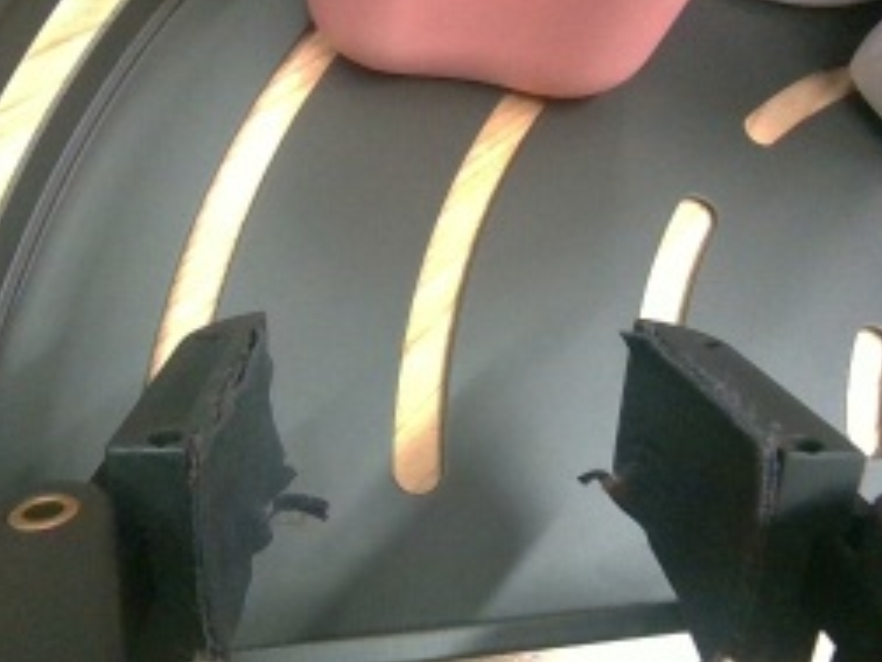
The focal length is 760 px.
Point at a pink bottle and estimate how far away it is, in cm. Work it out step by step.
Position in the image: (512, 1)
Endpoints: (313, 15), (677, 15)
Size in the image = 677 - 313 = 364 px
True size ≈ 6.3 cm
Depth = focal length * true size / size in the image = 760 * 6.3 / 364 = 13.2 cm
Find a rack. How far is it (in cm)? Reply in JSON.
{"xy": [512, 197], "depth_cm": 14.3}
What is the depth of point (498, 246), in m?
0.139
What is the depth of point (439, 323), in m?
0.132
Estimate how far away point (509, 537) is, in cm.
12.0
